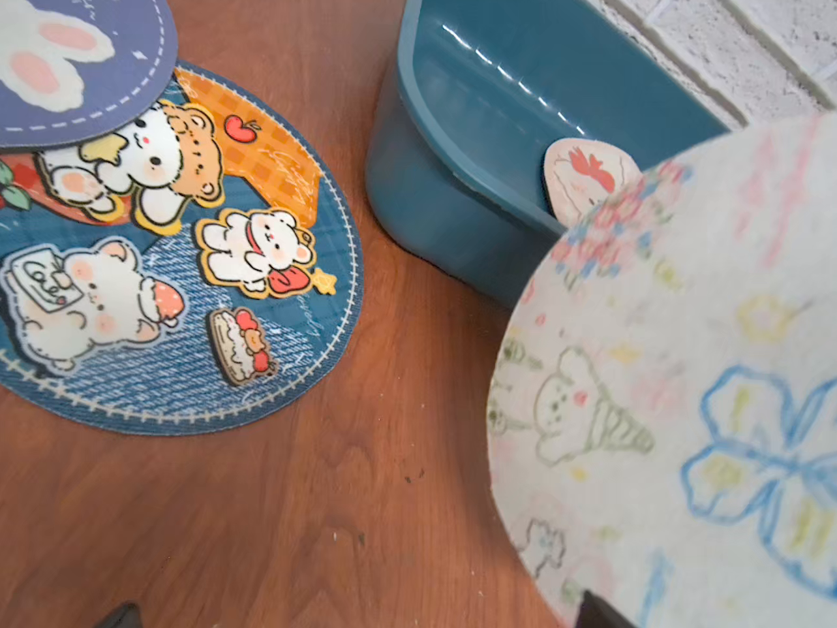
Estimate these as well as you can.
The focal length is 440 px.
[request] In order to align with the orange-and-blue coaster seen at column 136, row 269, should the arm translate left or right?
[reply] left
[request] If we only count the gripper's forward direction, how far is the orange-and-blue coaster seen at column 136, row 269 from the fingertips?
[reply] about 11.0 centimeters
